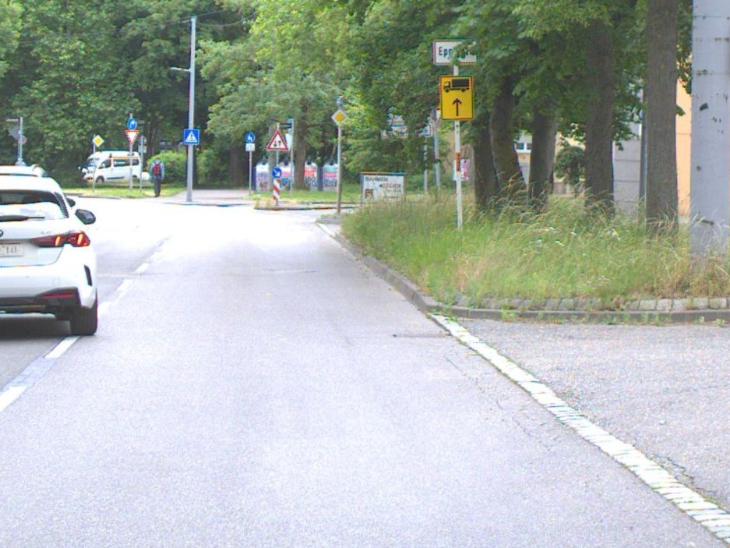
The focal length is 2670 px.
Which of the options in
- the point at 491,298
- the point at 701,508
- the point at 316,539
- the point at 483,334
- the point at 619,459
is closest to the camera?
the point at 316,539

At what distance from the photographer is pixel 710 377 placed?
747 inches

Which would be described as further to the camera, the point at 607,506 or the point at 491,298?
the point at 491,298

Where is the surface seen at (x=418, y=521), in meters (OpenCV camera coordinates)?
(0.24, 1.08, 11.75)

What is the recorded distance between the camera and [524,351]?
22.1 meters

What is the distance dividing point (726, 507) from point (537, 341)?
1115 cm

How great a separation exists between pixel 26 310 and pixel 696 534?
1280 centimetres

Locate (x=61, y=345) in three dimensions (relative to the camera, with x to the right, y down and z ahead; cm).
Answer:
(-263, 62, 2309)

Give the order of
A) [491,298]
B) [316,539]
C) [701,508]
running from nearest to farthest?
[316,539], [701,508], [491,298]

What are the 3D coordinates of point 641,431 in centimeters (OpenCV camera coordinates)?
(162, 91, 1570)

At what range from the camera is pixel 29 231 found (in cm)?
2321

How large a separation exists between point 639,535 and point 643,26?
2539cm

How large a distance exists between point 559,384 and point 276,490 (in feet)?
21.3

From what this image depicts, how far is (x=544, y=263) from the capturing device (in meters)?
28.1

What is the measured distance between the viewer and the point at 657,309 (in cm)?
2601

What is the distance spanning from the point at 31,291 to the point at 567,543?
12.7 meters

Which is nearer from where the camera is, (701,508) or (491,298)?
(701,508)

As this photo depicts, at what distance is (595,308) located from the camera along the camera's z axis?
86.3 feet

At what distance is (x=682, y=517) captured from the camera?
11973 millimetres

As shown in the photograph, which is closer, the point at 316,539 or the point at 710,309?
the point at 316,539

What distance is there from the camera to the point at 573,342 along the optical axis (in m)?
23.3

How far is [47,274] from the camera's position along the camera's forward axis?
76.3 ft

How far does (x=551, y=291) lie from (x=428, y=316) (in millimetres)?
1365
